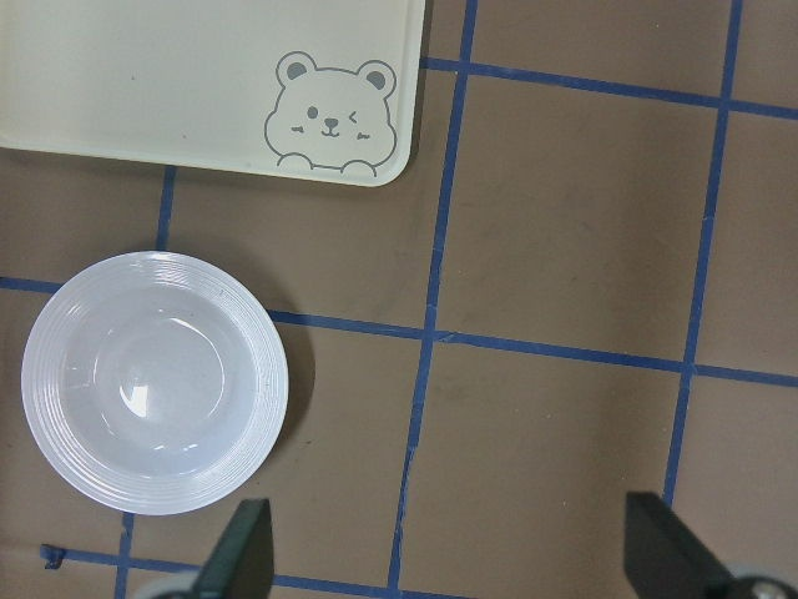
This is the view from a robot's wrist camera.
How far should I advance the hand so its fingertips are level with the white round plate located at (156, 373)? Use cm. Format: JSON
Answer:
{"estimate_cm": 34.4}
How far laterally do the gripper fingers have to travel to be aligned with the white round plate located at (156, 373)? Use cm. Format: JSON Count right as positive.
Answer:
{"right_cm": -22.8}
